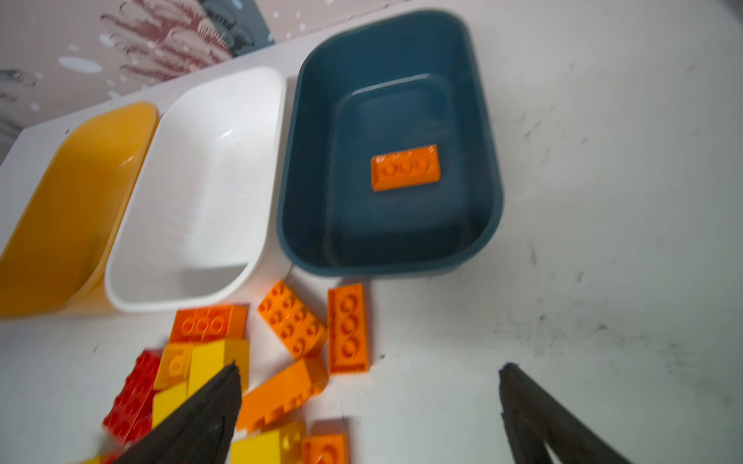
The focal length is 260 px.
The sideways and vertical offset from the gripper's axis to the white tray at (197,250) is 198 millimeters left and 64 millimeters down.
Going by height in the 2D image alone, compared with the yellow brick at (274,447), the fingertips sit higher.
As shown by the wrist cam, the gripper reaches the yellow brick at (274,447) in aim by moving down.
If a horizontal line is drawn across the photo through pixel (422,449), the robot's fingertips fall above it.
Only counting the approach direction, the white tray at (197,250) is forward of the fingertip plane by 191 millimeters.
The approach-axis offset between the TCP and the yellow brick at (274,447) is 34 millimeters.
